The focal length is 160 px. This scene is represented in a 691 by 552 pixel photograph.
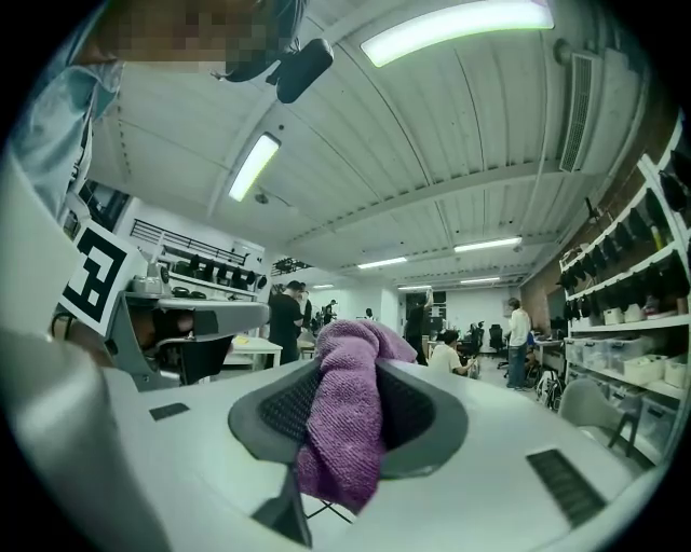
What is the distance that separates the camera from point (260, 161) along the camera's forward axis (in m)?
1.328

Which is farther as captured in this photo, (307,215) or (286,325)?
(307,215)

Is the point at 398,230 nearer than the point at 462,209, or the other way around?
the point at 462,209

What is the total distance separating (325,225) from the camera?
117.63 inches

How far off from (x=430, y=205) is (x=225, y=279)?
11.922 feet

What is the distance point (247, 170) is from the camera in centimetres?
143.0

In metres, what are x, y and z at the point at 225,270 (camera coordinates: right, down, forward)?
(-2.080, -0.138, 2.360)

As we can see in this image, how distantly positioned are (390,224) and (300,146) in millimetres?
2016

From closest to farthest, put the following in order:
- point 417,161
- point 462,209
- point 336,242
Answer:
point 417,161, point 462,209, point 336,242

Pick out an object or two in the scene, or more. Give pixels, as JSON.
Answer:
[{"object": "cloth", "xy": [343, 421]}]

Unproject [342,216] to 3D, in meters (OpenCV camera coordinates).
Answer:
(-0.110, -1.124, 2.837)

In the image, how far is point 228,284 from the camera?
8.176 feet

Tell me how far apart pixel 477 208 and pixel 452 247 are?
142.8cm

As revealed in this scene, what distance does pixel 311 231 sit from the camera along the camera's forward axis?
3.401 m

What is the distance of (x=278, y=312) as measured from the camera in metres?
1.849

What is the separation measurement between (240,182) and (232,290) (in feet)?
5.938

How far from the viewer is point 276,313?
185.4 centimetres

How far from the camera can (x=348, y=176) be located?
1.957 metres
